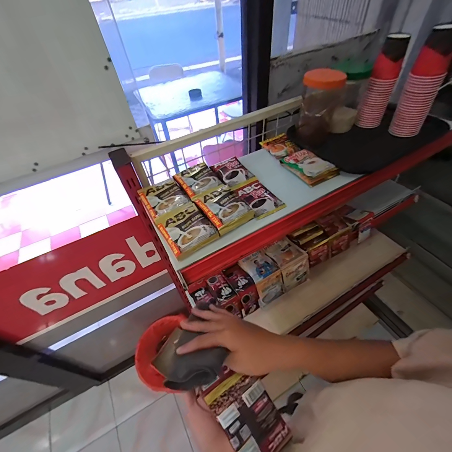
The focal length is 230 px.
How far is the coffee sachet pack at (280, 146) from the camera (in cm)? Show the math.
Opposite edges: (260, 143), (300, 149)
Actual size ≈ 11.2 cm
Size in pixels = sqrt((300 - 260)^2 + (149 - 143)^2) = 40 px
Distance = focal length * actual size / size in pixels = 230 * 11.2 / 40 = 64.4 cm
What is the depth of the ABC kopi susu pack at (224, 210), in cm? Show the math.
Opposite edges: (211, 191), (238, 227)
Actual size ≈ 9.1 cm
Size in pixels = sqrt((238 - 211)^2 + (227 - 191)^2) = 45 px
Distance = focal length * actual size / size in pixels = 230 * 9.1 / 45 = 46.5 cm
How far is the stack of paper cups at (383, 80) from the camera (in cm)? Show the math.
Opposite edges: (400, 33), (365, 128)
Actual size ≈ 26.2 cm
Size in pixels = sqrt((400 - 365)^2 + (128 - 33)^2) = 101 px
Distance = focal length * actual size / size in pixels = 230 * 26.2 / 101 = 59.7 cm
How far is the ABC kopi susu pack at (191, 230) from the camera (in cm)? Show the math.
Opposite edges: (166, 242), (207, 217)
Actual size ≈ 9.1 cm
Size in pixels = sqrt((207 - 166)^2 + (242 - 217)^2) = 48 px
Distance = focal length * actual size / size in pixels = 230 * 9.1 / 48 = 43.6 cm
